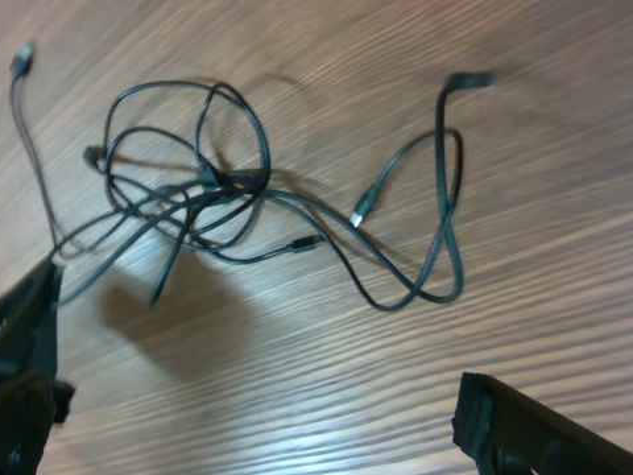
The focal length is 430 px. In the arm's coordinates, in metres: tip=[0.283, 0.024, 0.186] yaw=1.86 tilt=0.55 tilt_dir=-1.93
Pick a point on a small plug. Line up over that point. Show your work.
Small plug: at (23, 60)
Where the gripper would land: (399, 261)
Gap right in the image ≈ -0.354 m
Gap up in the image ≈ 0.170 m
Image right, in the arm's axes = (cos(yaw), sin(yaw)) = (cos(1.86), sin(1.86)) = (-0.285, 0.958)
Image up, in the arm's axes = (-sin(yaw), cos(yaw)) = (-0.958, -0.285)
Move = gap right * image right + gap up * image up = -0.354 * (-0.285, 0.958) + 0.170 * (-0.958, -0.285) = (-0.062, -0.388) m
New position = tip + move = (0.283, 0.024) + (-0.062, -0.388) = (0.221, -0.364) m
Distance to move = sqrt((-0.062)^2 + (-0.388)^2) = 0.393 m
Lined up before moving (within 0.02 m)? 0.393 >= 0.02, so no
